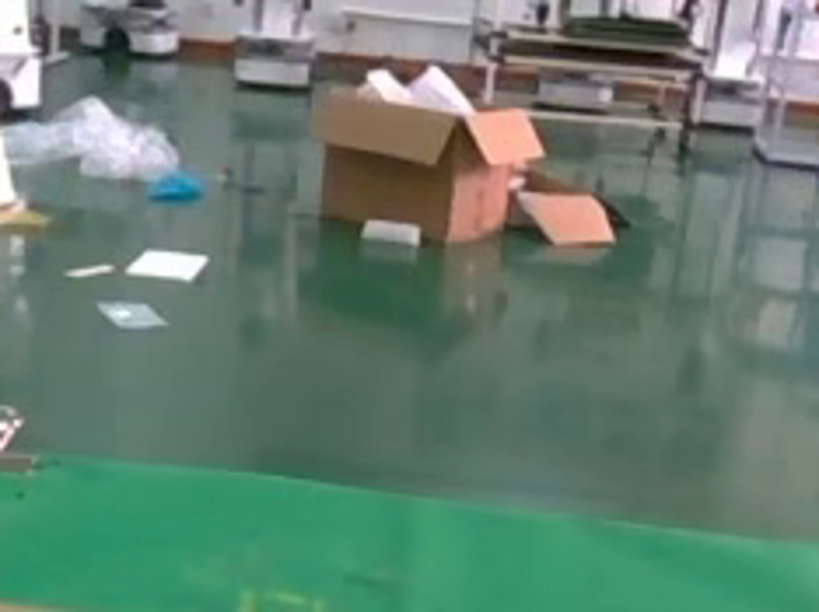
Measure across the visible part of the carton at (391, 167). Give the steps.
True size: about 57.4 cm
Endpoints: (328, 160), (509, 180)
Size in pixels = sqrt((509 - 328)^2 + (180 - 160)^2) = 182 px
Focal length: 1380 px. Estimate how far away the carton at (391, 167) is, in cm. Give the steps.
Distance = focal length * true size / size in pixels = 1380 * 57.4 / 182 = 435.2 cm
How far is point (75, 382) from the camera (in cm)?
310.5
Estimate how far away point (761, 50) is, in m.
5.440
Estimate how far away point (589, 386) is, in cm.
346.5
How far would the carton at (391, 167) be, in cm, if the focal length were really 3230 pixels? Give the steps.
Distance = focal length * true size / size in pixels = 3230 * 57.4 / 182 = 1018.7 cm
